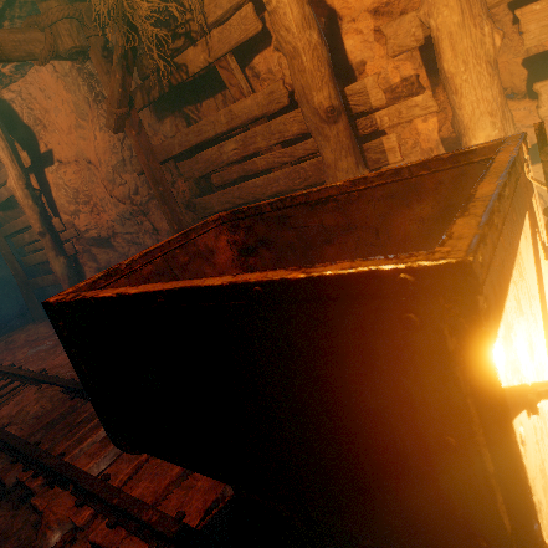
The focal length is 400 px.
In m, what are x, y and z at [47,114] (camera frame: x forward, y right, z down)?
(6.83, -4.11, -2.90)

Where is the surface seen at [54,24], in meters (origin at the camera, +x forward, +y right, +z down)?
(4.06, -2.44, -2.77)

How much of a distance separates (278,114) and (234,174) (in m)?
0.83

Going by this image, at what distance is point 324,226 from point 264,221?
34 centimetres

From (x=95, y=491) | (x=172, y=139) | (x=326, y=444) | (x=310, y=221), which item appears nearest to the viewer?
(x=326, y=444)

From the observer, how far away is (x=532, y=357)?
85cm

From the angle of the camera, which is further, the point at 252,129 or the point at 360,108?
the point at 252,129

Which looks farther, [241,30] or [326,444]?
[241,30]

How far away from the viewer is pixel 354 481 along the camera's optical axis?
36.2 inches

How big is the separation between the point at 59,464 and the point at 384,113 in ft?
12.0

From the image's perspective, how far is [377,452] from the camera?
33.0 inches

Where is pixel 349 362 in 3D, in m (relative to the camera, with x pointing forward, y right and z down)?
(0.77, 0.14, 0.16)

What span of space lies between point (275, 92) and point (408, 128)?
1274mm

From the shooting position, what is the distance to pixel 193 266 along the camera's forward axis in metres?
1.99

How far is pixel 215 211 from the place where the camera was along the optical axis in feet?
15.6

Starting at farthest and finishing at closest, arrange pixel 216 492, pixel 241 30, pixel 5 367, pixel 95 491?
pixel 5 367 > pixel 241 30 > pixel 95 491 > pixel 216 492

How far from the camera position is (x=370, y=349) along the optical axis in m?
0.73

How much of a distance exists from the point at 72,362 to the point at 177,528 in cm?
112

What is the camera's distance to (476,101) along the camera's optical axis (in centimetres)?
253

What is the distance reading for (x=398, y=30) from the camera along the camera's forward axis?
2.85 meters

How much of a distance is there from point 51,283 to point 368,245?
28.1ft

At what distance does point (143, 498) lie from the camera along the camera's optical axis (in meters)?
2.54

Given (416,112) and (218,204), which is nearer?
(416,112)
